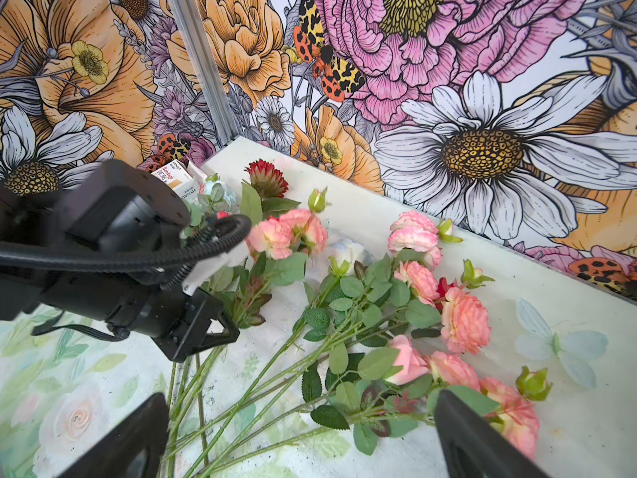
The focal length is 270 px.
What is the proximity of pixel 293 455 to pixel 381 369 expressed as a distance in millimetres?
146

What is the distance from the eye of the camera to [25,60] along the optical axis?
410mm

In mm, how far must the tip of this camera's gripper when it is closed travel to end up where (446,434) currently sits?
48

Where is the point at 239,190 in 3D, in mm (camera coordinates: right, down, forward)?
(-185, -103, 608)

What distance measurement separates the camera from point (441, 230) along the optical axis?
0.47 meters

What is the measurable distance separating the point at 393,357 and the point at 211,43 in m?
0.70

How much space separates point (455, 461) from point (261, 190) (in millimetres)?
507

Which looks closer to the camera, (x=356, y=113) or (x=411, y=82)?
(x=411, y=82)

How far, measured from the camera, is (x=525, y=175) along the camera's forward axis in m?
0.40

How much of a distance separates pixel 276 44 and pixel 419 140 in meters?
0.31

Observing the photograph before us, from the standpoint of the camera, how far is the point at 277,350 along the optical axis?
394mm

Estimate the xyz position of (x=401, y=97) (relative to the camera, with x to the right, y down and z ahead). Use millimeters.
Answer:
(127, -205, 435)

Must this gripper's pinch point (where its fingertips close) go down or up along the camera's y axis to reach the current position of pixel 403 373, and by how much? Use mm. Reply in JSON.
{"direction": "down", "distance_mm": 99}

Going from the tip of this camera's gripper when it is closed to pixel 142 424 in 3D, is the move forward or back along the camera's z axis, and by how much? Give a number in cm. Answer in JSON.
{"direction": "back", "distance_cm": 2.0}

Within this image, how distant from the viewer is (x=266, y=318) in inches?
16.68

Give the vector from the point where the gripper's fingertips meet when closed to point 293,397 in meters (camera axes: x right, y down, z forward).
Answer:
(-0.029, 0.148, 0.264)

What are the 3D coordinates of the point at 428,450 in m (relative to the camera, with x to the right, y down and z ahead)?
(0.130, 0.234, 0.317)

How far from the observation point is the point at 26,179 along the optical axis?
460 millimetres

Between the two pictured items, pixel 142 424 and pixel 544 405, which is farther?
pixel 544 405

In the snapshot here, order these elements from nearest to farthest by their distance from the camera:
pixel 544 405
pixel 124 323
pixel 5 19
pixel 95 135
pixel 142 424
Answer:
pixel 142 424 < pixel 124 323 < pixel 544 405 < pixel 5 19 < pixel 95 135

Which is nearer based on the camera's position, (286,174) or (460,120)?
(460,120)

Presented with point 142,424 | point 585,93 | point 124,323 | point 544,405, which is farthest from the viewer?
point 544,405

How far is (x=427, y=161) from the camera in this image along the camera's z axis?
47.8 cm

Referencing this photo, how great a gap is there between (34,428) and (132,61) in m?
0.62

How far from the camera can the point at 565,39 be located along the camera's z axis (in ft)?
0.99

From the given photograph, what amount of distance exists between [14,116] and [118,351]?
0.41m

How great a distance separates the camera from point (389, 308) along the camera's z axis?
378 mm
